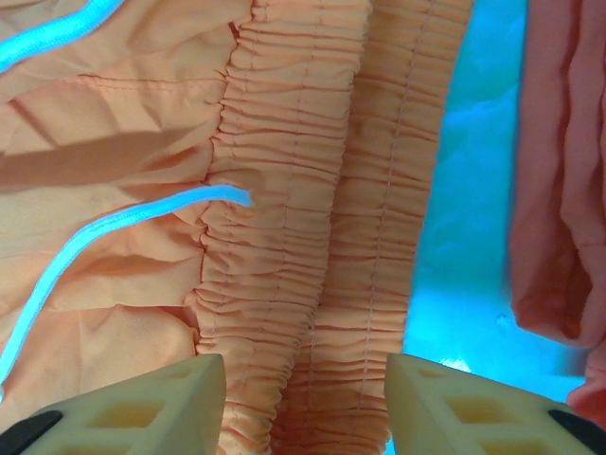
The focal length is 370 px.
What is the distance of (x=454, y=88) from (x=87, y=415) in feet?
0.419

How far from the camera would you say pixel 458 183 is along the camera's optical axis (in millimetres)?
123

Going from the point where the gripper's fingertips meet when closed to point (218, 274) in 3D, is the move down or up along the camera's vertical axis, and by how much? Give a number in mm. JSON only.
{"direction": "up", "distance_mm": 23}

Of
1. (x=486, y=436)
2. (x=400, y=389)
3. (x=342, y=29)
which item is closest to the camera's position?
(x=486, y=436)

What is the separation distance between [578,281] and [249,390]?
0.345ft

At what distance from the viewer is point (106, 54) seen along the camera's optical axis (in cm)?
10.2

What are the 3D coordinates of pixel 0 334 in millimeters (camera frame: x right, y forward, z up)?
(-102, 125, -35)

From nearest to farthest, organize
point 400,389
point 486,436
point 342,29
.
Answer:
point 486,436 → point 400,389 → point 342,29

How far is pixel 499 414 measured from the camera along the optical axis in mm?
68

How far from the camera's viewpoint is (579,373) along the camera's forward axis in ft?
0.415

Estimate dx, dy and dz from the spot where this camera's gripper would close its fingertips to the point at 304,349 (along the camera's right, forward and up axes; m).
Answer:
(0.000, 0.030, -0.004)

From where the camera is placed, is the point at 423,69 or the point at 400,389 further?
the point at 423,69

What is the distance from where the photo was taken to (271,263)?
109 mm

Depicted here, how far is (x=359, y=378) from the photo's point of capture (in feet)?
0.429

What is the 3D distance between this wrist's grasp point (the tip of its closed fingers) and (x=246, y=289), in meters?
0.030

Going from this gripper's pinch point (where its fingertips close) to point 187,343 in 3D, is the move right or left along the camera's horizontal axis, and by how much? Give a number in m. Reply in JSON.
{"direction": "left", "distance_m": 0.037}

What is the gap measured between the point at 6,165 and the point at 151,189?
47 millimetres

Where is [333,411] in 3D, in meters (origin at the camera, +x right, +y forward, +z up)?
(0.011, 0.134, -0.065)

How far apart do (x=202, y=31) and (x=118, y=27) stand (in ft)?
0.071

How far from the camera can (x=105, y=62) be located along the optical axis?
10.3 cm

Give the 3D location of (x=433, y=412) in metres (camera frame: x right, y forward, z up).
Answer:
(0.022, 0.064, -0.031)

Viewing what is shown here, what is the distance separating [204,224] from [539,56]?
11.4cm

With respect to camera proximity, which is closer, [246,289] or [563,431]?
[563,431]

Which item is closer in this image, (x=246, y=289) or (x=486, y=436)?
(x=486, y=436)

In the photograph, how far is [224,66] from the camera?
10.8cm

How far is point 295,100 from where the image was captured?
10.6 cm

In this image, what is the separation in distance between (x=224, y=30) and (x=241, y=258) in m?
0.066
